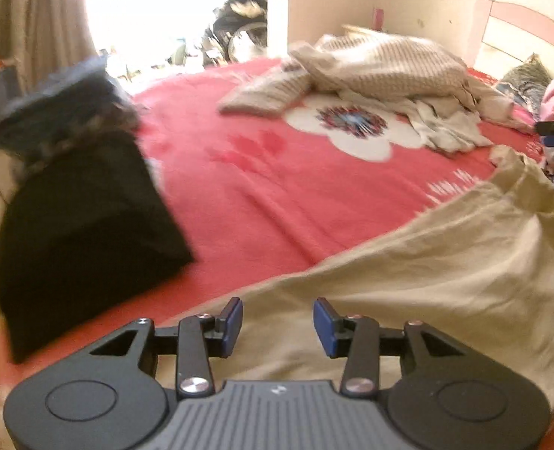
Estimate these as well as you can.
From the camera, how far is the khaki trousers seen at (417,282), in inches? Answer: The khaki trousers seen at (417,282) sits about 8.2 inches away.
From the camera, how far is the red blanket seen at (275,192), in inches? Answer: The red blanket seen at (275,192) sits about 11.8 inches away.
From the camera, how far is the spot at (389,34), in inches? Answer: The spot at (389,34) sits about 52.2 inches away.
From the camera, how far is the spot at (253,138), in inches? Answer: The spot at (253,138) sits about 15.2 inches away.
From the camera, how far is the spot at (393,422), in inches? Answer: The spot at (393,422) sits about 1.8 inches away.
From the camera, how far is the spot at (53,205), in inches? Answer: The spot at (53,205) sits about 8.9 inches away.
